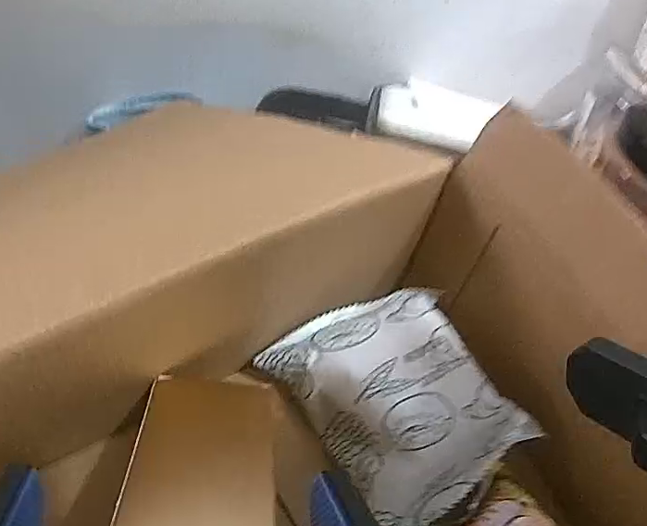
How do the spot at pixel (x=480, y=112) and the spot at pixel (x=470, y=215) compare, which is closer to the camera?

spot at pixel (x=470, y=215)

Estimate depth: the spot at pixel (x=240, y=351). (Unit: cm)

22.6

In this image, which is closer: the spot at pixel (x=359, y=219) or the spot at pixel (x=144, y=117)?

spot at pixel (x=359, y=219)

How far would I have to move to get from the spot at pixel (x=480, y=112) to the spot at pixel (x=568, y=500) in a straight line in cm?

27.4

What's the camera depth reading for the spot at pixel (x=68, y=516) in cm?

18.7

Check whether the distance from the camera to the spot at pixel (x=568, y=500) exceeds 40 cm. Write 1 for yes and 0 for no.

0

